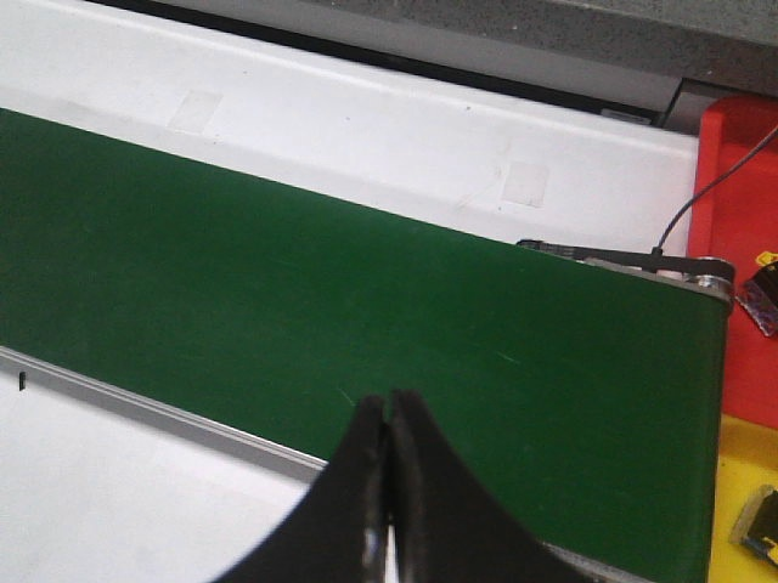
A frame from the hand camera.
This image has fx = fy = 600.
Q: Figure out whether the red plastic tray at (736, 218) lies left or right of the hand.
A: right
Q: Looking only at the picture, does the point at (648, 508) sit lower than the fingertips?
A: yes
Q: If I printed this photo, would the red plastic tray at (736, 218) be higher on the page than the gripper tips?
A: yes
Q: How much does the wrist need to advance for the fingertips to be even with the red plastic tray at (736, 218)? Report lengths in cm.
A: 31.5
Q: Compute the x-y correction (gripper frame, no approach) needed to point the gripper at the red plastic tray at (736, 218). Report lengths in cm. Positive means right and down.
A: [24.1, 3.9]
